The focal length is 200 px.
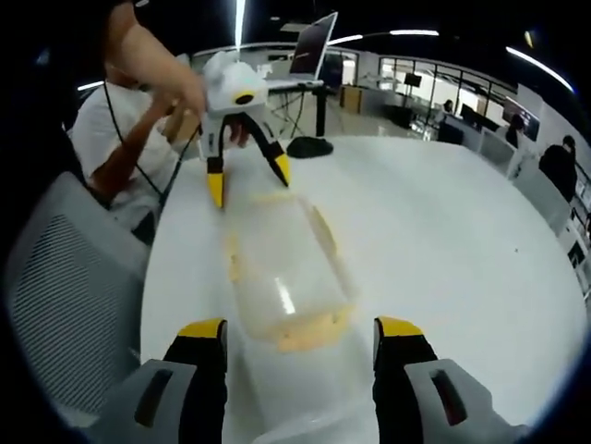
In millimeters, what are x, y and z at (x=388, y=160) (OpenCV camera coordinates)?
(208, -158, 403)

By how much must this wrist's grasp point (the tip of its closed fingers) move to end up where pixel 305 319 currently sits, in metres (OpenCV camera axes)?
(-0.006, 0.025, 0.031)

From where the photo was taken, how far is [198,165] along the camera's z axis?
384 mm

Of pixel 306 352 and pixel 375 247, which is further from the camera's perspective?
pixel 375 247

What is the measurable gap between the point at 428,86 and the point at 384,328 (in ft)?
17.878

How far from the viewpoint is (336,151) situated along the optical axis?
1.387 feet

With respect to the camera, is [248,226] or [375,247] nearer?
[375,247]

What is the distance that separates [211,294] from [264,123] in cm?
23.1

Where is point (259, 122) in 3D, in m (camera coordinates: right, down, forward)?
(-0.055, -0.150, 0.245)

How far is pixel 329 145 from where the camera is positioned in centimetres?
39.7

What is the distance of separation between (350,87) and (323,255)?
15.978ft

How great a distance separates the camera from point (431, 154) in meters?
0.479

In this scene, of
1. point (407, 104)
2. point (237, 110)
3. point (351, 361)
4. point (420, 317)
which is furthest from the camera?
point (407, 104)

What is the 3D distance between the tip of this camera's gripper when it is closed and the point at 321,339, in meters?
0.044

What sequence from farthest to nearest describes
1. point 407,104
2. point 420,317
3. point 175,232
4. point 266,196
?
point 407,104 → point 266,196 → point 175,232 → point 420,317

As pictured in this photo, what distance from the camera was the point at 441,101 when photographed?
2.966 m

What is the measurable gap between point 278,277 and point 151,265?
6.50 inches

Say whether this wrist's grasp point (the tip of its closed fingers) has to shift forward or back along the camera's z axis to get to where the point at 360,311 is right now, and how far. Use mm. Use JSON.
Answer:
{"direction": "forward", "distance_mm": 36}

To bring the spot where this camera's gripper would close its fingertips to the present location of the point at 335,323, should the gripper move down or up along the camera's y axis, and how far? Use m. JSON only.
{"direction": "down", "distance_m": 0.028}

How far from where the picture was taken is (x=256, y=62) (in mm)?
3543

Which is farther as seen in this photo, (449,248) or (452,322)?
(449,248)

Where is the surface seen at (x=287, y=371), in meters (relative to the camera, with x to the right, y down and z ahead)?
(-0.009, 0.114, 0.126)

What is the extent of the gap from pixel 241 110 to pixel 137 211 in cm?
46.4

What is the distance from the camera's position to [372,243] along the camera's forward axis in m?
0.224

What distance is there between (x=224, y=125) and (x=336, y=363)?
0.301 metres

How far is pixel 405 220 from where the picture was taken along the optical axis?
255mm

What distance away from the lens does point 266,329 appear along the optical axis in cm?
15.2
